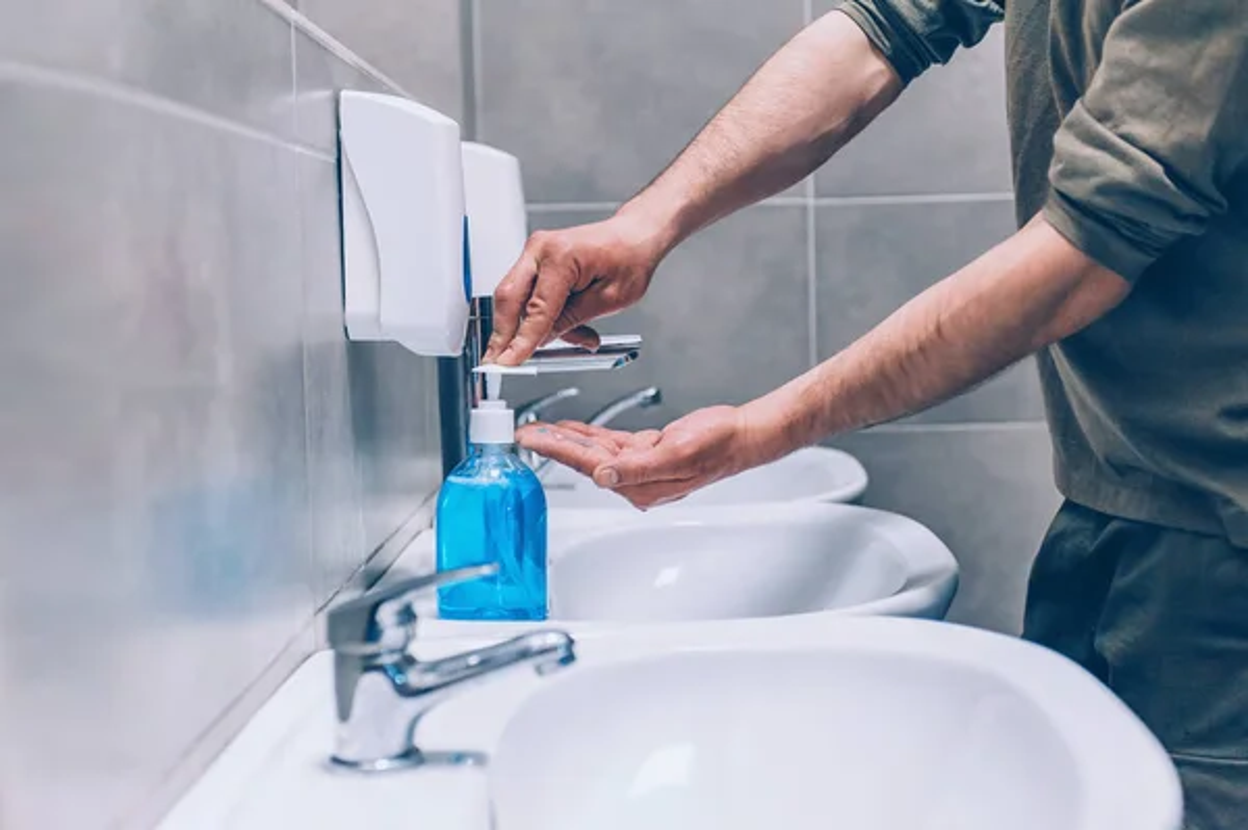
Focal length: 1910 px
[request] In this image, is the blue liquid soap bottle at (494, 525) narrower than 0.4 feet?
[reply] yes
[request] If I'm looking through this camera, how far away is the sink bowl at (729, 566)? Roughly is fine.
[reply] 5 feet
